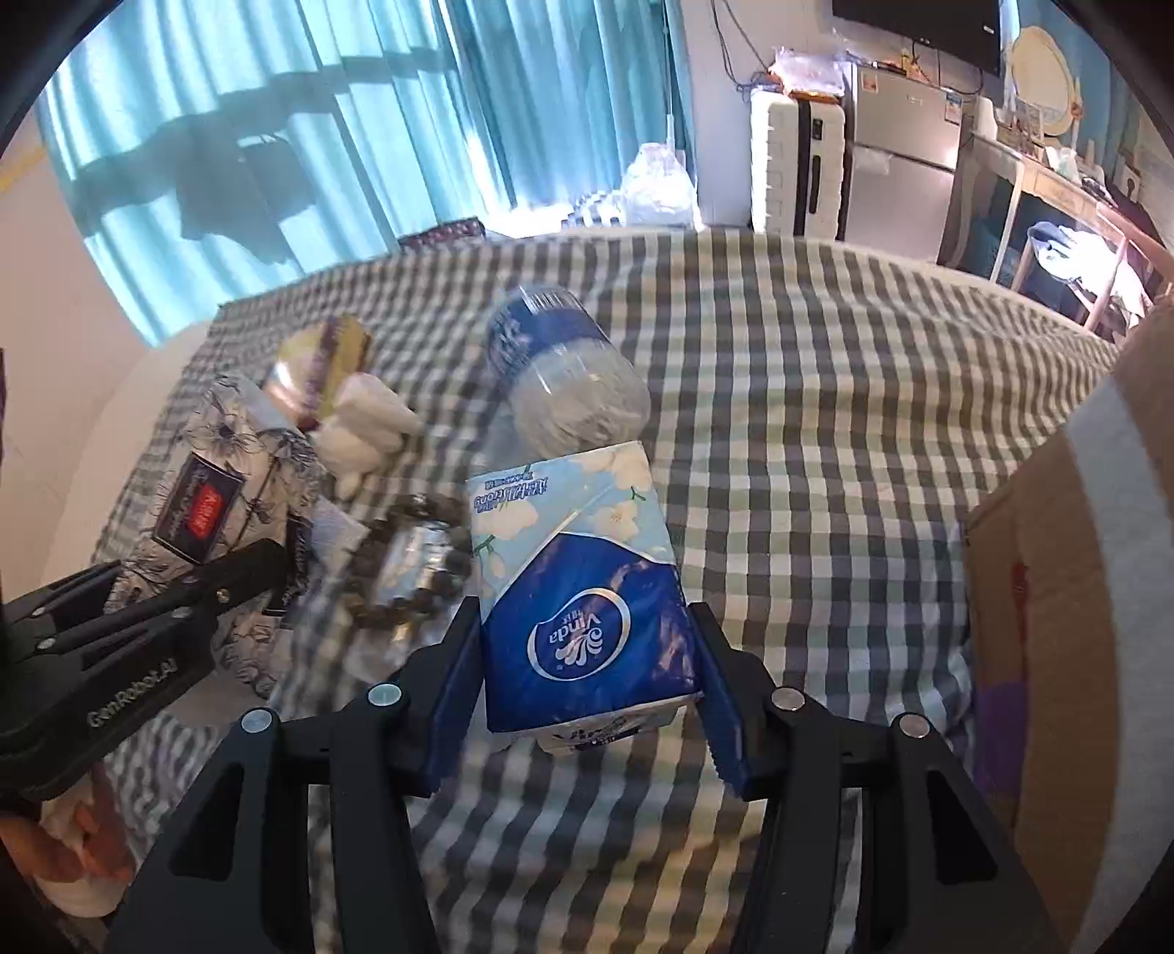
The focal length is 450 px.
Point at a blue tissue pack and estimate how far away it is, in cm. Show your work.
Pixel: (588, 637)
Edges: (483, 622), (678, 579)
Span in pixels = sqrt((678 - 483)^2 + (622 - 579)^2) = 200 px
Physical span: about 4.7 cm
Distance from the camera = focal length * physical span / span in pixels = 450 * 4.7 / 200 = 10.6 cm
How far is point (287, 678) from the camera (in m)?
0.187
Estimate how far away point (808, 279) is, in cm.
24.0
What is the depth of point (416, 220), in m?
1.398
